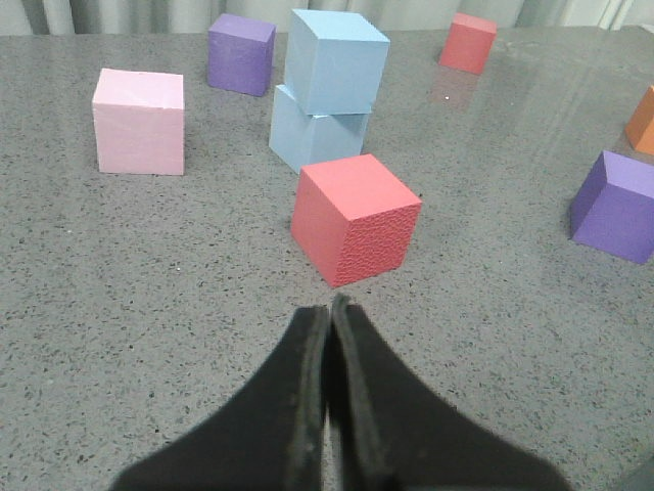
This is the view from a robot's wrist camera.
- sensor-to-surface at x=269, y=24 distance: 549 mm
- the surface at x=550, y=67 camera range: 806 mm
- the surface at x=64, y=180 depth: 378 mm
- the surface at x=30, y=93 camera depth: 465 mm
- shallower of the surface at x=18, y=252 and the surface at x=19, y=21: the surface at x=18, y=252
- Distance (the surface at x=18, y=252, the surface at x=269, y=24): 356 mm
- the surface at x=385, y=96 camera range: 603 mm
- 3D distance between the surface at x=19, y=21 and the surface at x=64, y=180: 300 mm
